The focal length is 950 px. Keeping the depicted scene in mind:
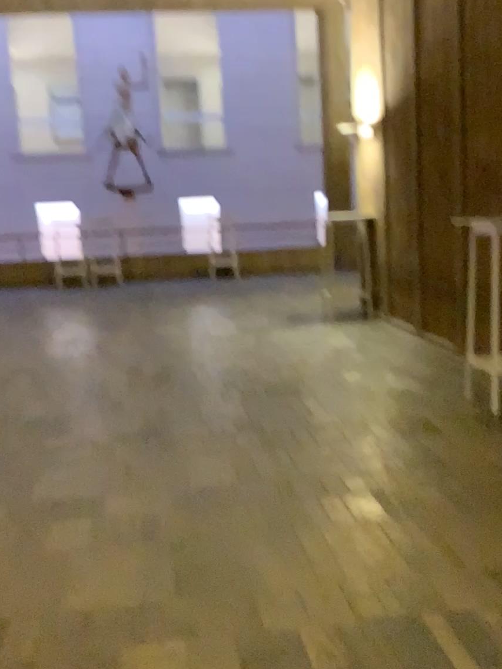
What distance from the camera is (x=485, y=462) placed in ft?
15.7

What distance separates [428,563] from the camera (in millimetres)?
3522

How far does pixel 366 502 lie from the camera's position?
14.0 ft

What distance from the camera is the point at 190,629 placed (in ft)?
10.1

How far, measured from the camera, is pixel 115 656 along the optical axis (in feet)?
9.62

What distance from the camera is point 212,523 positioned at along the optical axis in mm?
4098

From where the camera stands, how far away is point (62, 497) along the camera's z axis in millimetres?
4576

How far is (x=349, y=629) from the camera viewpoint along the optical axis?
9.92 feet
